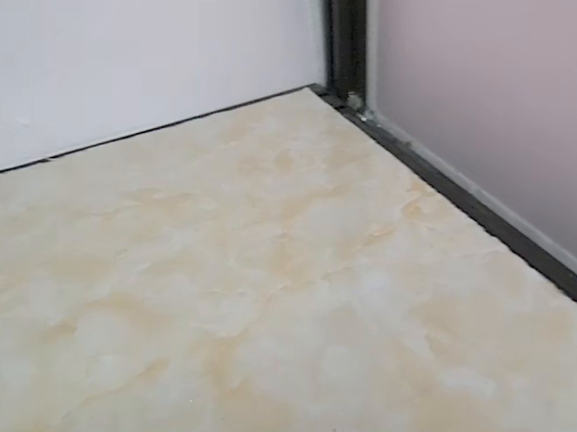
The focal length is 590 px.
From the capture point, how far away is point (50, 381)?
27.4 centimetres

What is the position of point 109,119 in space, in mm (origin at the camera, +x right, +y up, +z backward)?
(-141, 71, -493)

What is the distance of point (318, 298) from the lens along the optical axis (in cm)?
29.9

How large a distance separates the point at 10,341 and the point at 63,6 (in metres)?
0.257

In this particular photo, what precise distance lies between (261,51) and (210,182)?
0.174 meters

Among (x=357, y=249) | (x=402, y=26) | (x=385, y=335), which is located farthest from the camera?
(x=402, y=26)

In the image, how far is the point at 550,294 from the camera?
28.2 cm

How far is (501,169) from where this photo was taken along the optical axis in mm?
403

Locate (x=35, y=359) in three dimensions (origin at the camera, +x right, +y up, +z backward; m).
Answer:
(-0.118, -0.065, -0.286)

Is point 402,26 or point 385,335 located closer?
point 385,335

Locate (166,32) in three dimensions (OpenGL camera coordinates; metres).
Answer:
(-0.094, 0.135, -0.489)

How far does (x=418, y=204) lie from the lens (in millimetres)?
355

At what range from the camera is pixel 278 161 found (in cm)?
40.9

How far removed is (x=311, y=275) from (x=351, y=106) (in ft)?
0.888

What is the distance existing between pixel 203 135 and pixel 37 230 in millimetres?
134

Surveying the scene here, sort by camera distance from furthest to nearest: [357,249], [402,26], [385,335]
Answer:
1. [402,26]
2. [357,249]
3. [385,335]

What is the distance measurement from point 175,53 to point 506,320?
1.122 ft

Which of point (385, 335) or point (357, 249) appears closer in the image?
point (385, 335)

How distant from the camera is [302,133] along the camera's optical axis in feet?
1.438

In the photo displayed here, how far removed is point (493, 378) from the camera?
247mm

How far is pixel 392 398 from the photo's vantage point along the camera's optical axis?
9.65 inches

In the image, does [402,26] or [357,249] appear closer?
[357,249]
